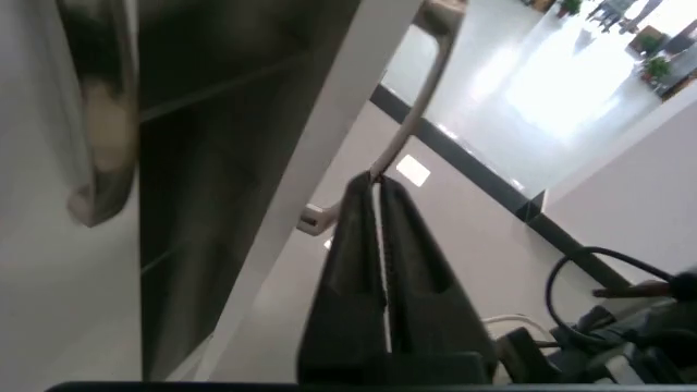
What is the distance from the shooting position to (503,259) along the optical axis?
3.770ft

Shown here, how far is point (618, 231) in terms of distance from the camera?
1.118 meters

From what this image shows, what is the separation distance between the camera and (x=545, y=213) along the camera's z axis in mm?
1254

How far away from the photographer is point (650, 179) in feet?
3.460

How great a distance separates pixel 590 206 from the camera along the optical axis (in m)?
1.154

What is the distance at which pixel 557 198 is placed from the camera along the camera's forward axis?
1.226m

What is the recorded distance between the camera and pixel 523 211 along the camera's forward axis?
1369 millimetres

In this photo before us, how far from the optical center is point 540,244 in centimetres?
127.8

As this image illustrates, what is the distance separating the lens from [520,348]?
0.907 ft
